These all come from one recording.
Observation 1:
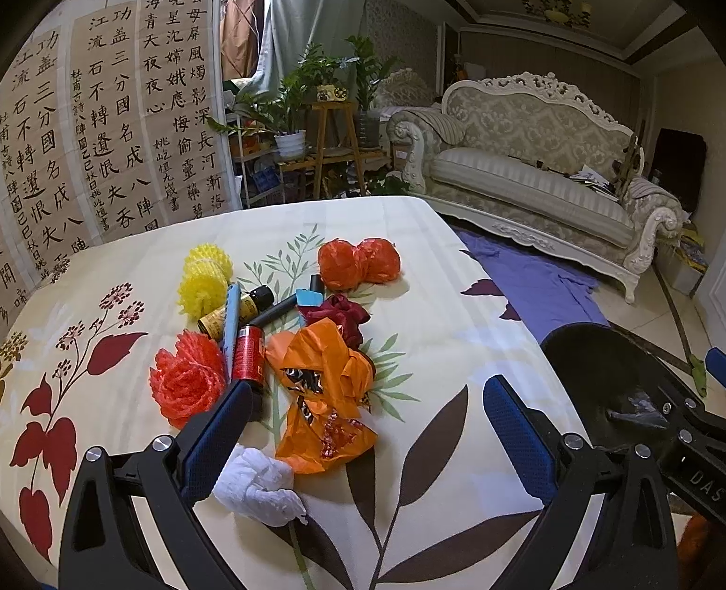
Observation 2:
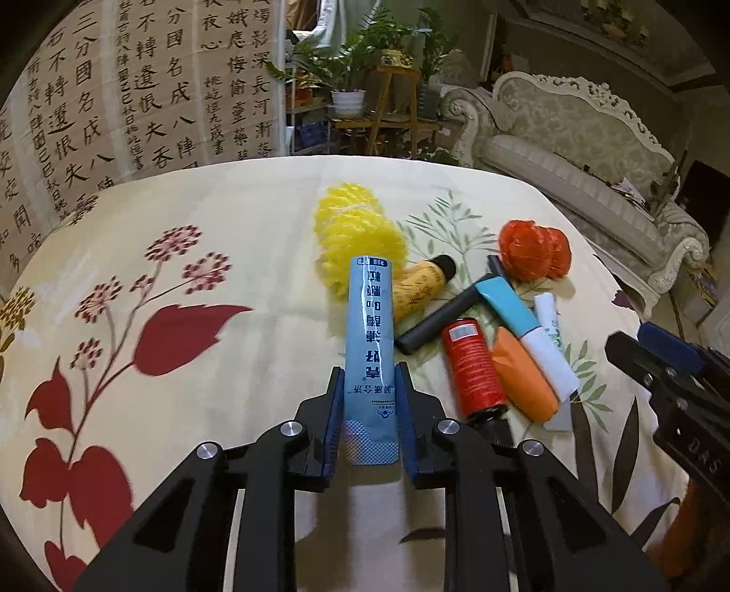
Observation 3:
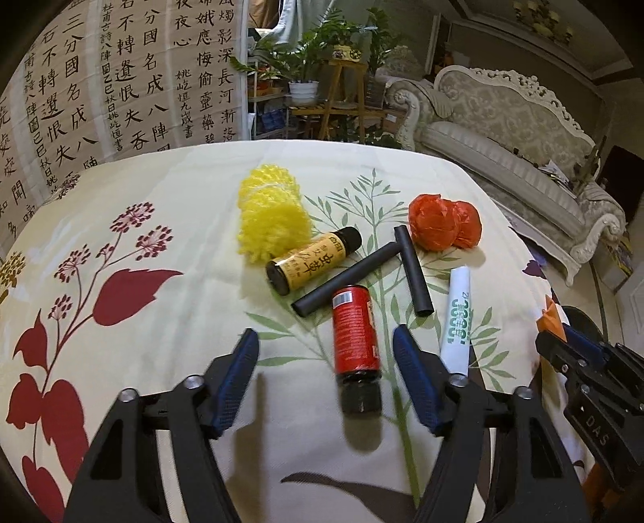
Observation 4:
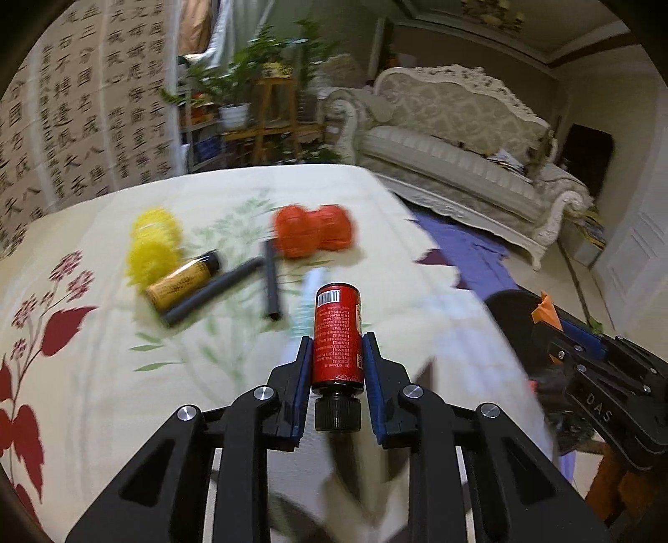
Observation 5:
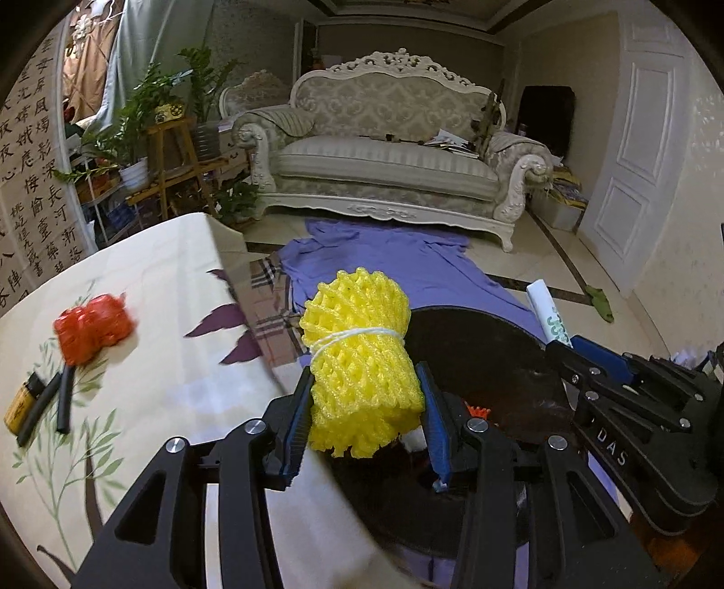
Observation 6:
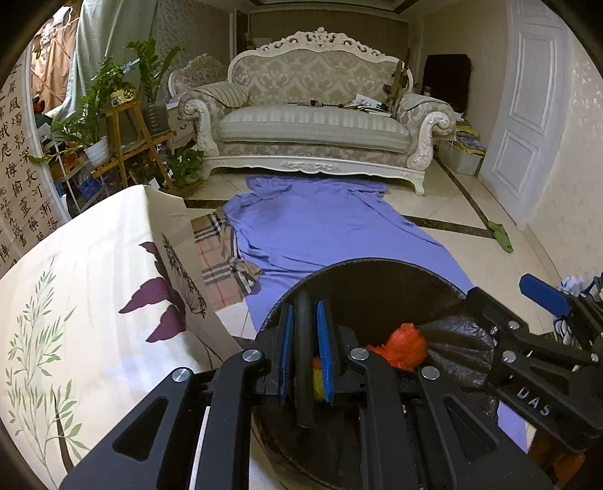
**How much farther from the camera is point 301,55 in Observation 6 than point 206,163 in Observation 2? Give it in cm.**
66.2 centimeters

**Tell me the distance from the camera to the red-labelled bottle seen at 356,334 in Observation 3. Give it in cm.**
12.2 centimeters

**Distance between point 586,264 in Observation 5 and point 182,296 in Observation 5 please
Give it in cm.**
233.9 centimeters

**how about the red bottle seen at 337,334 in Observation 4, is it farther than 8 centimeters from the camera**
yep

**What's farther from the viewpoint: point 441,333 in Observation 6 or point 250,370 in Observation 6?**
point 441,333 in Observation 6

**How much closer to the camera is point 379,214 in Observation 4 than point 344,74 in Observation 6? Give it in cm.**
117.5 centimeters

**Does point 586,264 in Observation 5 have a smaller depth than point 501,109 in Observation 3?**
nope

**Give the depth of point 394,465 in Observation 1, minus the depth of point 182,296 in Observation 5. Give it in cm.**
-6.1 centimeters

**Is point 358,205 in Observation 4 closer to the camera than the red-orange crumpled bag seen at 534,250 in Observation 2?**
nope

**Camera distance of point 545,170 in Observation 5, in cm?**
118.5 centimeters

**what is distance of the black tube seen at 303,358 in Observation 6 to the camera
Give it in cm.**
9.8 centimeters

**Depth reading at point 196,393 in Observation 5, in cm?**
14.5 centimeters

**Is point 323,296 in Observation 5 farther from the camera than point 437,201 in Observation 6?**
nope

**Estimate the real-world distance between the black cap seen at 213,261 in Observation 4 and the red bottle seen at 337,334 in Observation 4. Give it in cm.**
13.6 centimeters

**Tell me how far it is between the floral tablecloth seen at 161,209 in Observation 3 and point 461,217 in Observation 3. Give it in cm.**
28.9 centimeters

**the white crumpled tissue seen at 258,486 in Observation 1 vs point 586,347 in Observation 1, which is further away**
point 586,347 in Observation 1

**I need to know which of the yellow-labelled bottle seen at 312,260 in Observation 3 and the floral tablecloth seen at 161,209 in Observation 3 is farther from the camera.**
the floral tablecloth

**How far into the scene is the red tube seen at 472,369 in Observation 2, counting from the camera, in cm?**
12.4 centimeters

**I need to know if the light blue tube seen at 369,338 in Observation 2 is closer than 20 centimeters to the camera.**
yep

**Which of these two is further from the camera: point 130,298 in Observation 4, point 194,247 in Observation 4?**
point 194,247 in Observation 4

